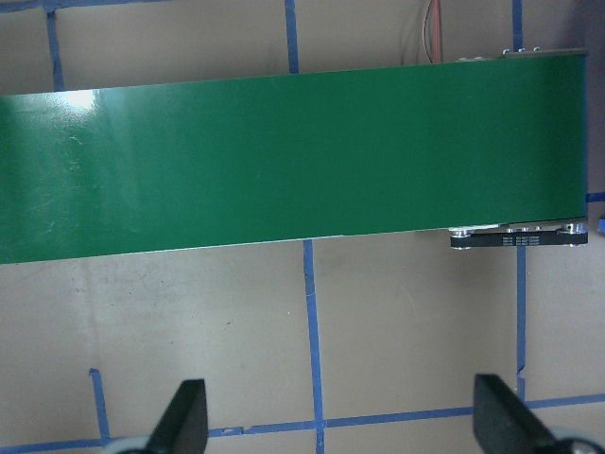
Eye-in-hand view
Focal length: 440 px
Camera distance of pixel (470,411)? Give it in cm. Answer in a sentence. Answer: That's 51.3 cm.
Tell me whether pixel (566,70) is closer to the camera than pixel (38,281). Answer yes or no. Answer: Yes
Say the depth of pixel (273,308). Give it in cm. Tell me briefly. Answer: Roughly 48.9 cm from the viewpoint.
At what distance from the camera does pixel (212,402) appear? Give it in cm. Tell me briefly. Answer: Approximately 50.1 cm.
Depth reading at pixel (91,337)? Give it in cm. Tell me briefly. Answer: Roughly 48.6 cm from the viewpoint.
